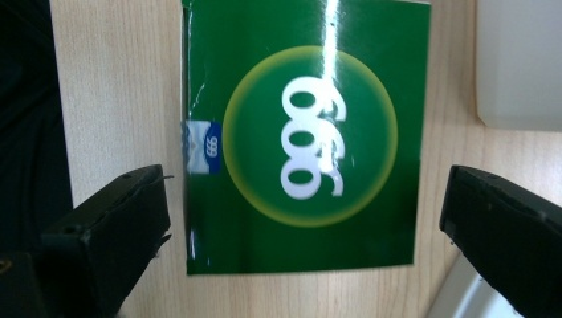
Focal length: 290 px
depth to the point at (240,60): 8.2 cm.
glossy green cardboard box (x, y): (301,135)
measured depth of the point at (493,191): 7.3 cm.
